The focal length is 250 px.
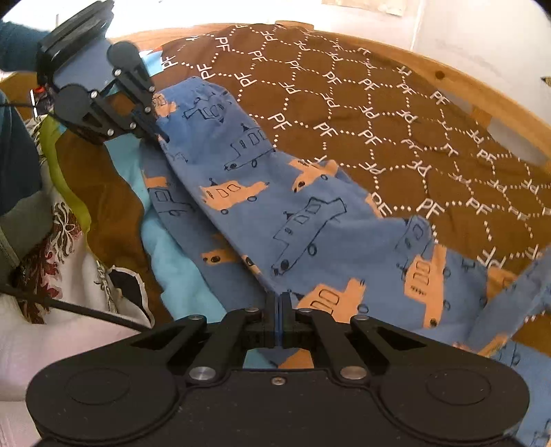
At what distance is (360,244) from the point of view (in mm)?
220

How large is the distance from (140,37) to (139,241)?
51.7 centimetres

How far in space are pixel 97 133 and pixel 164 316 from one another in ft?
0.66

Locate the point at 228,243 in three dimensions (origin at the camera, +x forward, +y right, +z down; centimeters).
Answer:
(21.6, -4.2, 0.5)

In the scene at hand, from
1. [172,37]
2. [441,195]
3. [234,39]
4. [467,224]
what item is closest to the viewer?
[467,224]

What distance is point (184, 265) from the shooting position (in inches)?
7.86

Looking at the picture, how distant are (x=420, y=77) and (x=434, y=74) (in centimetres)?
3.2

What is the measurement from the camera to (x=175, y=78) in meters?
0.33

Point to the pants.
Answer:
(517, 296)

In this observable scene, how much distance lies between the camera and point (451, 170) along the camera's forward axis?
314 mm

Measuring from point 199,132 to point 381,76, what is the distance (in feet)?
1.23

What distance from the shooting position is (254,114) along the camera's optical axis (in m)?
0.36

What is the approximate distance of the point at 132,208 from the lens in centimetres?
22.7

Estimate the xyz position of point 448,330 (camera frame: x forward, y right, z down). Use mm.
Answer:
(170, 141, 77)

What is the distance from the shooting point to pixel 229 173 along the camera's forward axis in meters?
0.29

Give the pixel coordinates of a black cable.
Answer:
(86, 311)

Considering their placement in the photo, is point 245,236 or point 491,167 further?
point 491,167

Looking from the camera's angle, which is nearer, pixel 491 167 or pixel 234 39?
pixel 491 167

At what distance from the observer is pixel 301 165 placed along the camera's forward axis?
0.29 m
